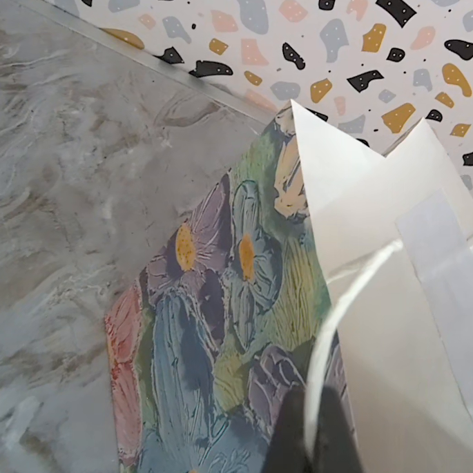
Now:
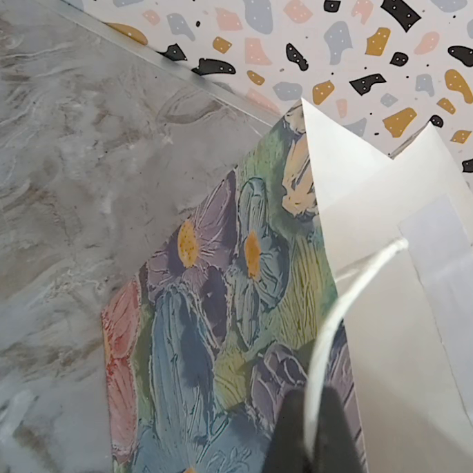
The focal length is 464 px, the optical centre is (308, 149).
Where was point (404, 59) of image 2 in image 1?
[401, 54]
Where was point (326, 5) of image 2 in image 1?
[321, 3]
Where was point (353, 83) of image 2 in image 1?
[350, 80]
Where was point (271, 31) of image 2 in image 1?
[266, 31]
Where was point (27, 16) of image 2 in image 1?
[23, 24]
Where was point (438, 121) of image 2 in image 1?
[436, 115]
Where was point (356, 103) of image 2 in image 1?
[355, 100]
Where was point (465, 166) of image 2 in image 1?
[465, 160]
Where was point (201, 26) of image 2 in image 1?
[197, 28]
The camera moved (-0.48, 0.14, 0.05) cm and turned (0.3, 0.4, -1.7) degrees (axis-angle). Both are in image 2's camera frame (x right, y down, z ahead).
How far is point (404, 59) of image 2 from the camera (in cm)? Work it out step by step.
Match in image 1: (401, 54)
Lens distortion: small, but non-square pixels can throw off triangulation
Depth: about 56.5 cm
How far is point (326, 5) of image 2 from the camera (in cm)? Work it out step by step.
Match in image 1: (321, 3)
Lens distortion: small, but non-square pixels can throw off triangulation
Depth: about 51.2 cm
